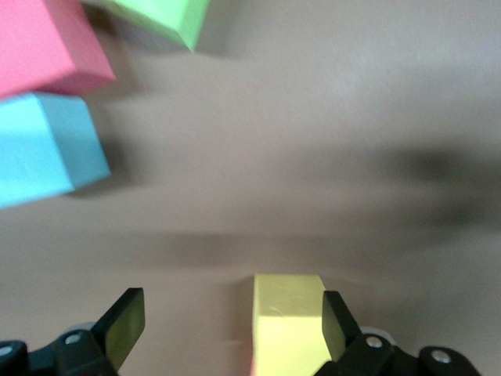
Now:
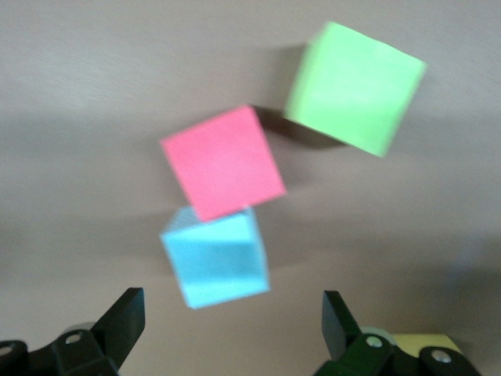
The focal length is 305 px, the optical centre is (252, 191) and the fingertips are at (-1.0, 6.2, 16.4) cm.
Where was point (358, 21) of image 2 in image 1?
out of view
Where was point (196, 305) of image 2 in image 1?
out of view
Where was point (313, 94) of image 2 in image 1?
out of view
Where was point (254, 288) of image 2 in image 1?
[57, 190]
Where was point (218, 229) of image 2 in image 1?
[9, 115]
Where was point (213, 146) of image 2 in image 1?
out of view
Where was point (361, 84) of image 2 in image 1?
out of view
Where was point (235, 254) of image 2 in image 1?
[29, 147]
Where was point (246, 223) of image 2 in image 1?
[40, 109]
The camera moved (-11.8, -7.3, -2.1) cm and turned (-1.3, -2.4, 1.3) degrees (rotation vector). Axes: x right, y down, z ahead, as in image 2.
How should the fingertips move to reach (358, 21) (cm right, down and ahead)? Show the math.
Same point in image 1: out of view, so can't triangulate
Depth by eye ~ 22.5 cm
Right of the camera ~ 7.9 cm
Down from the camera ~ -12.7 cm
From the fingertips = (right, down, depth) - fingertips = (7.9, -12.7, 22.5) - (-1.0, 6.2, 16.4) = (8.9, -18.9, 6.1) cm
If I closed now, would that point be between the fingertips? no
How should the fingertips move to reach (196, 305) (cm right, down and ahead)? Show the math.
Same point in image 1: out of view, so can't triangulate
Depth by eye ~ 22.2 cm
Right of the camera = (x - centre x) * depth / focal length = (196 - 252) * 22.2 / 305 = -4.1 cm
Down from the camera = (y - centre y) * depth / focal length = (305 - 191) * 22.2 / 305 = 8.3 cm
From the fingertips = (right, down, depth) - fingertips = (-4.1, 8.3, 22.2) - (-1.0, 6.2, 16.4) = (-3.1, 2.1, 5.8) cm
If I closed now, would that point be between the fingertips? no
